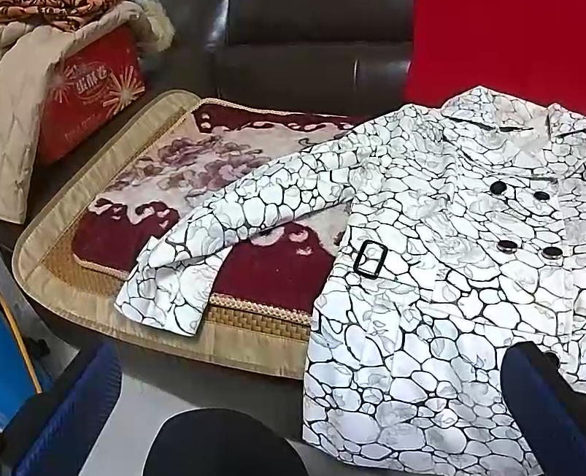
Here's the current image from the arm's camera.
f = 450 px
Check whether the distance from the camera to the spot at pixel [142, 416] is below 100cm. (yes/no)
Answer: yes
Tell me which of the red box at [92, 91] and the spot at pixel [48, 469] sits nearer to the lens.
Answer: spot at pixel [48, 469]
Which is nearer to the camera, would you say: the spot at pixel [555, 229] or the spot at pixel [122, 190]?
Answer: spot at pixel [555, 229]
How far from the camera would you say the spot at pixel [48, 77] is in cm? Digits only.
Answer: 61.4
